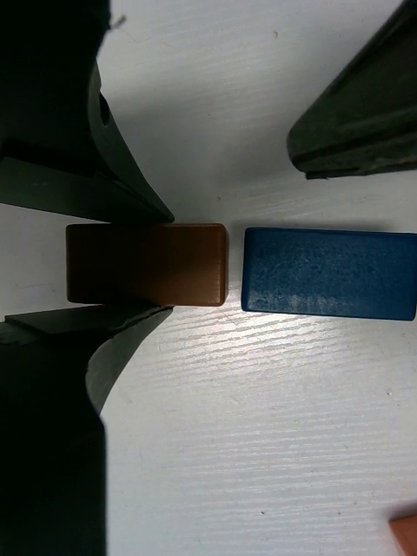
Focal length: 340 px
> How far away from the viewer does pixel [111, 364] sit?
about 82 mm
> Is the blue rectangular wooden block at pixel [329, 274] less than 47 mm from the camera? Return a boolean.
false
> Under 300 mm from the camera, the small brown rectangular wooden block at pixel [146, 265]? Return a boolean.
true
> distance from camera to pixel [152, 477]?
about 158 mm
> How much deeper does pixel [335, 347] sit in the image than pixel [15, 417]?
about 109 mm
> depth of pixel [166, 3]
about 146 mm
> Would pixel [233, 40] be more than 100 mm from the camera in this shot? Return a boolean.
true
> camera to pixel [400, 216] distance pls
about 140 mm
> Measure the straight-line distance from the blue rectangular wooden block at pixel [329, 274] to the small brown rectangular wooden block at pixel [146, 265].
about 64 mm
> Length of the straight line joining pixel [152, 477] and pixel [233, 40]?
about 199 mm
